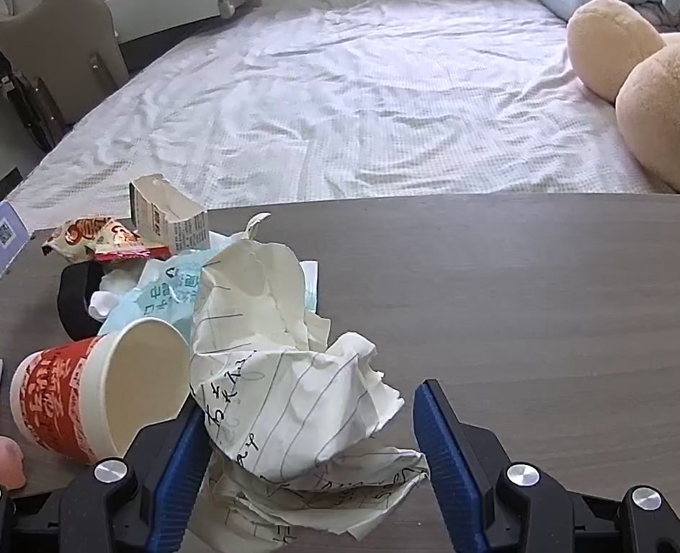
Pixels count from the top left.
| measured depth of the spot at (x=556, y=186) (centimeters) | 44.7 |
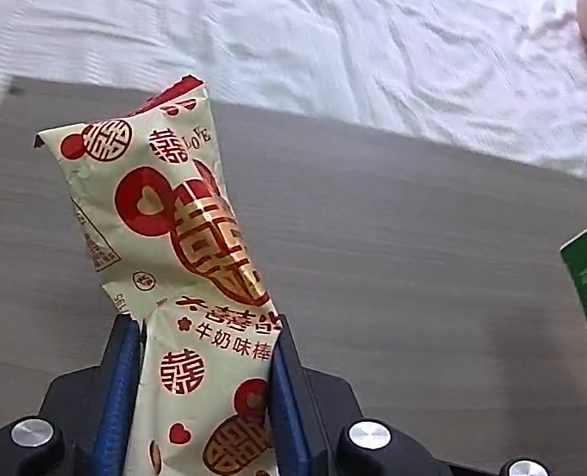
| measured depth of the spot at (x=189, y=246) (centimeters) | 11.4 |
